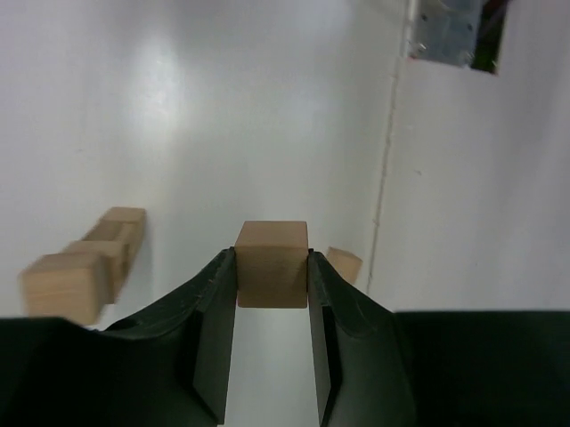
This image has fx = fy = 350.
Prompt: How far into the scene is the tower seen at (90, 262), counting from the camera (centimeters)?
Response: 16.9 cm

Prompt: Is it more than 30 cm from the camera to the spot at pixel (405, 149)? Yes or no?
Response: Yes

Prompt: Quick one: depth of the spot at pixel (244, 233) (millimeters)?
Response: 153 mm

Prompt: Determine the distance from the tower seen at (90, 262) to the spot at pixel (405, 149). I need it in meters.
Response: 0.335 m

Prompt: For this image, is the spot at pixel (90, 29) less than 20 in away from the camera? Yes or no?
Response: Yes

